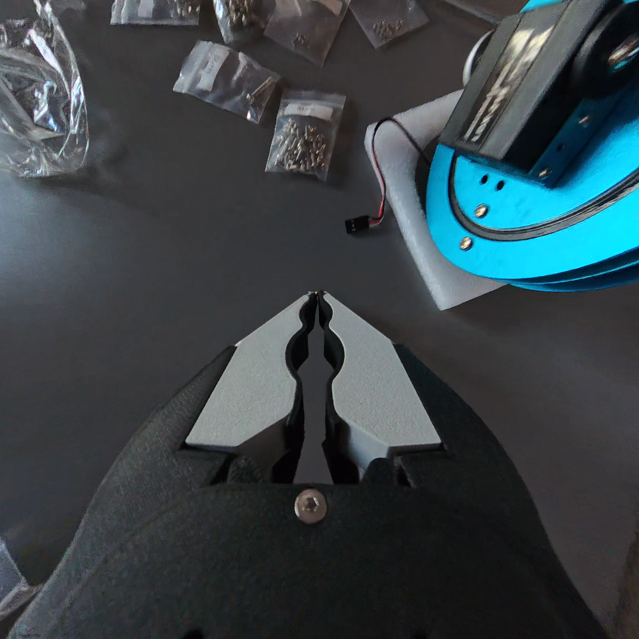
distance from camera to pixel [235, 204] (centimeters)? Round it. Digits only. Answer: 17
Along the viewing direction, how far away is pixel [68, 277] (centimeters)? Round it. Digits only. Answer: 16
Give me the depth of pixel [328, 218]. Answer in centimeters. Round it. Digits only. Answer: 17
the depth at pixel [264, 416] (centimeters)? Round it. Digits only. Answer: 7
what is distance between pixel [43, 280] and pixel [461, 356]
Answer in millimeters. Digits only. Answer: 254
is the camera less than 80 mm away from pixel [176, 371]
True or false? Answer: False
